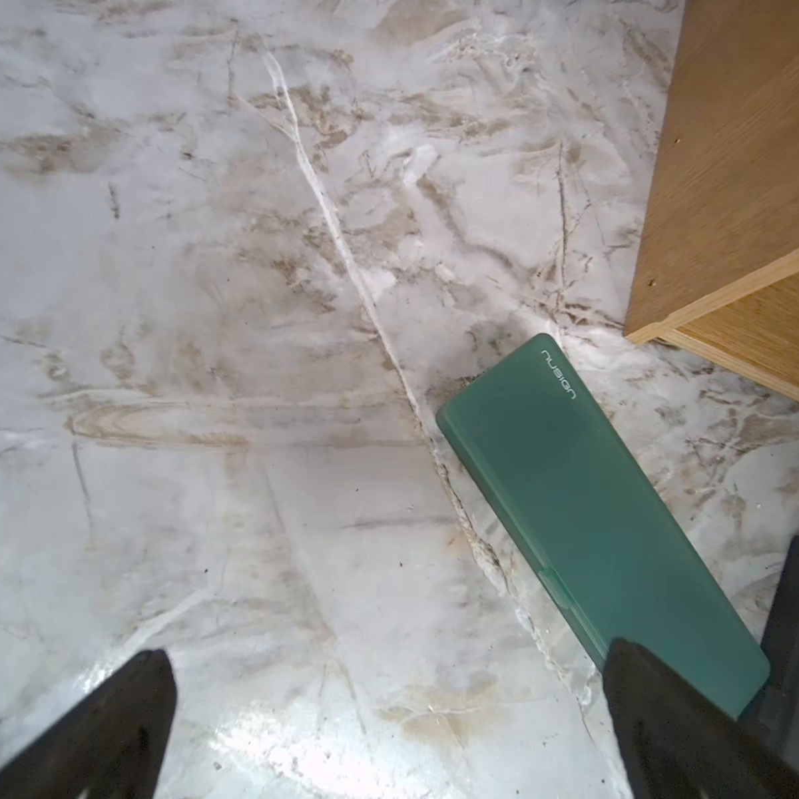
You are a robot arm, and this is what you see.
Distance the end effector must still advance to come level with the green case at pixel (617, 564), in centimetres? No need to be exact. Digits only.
10
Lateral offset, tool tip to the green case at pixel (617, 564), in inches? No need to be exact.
right: 4
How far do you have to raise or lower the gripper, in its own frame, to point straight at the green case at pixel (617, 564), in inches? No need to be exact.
down: 3
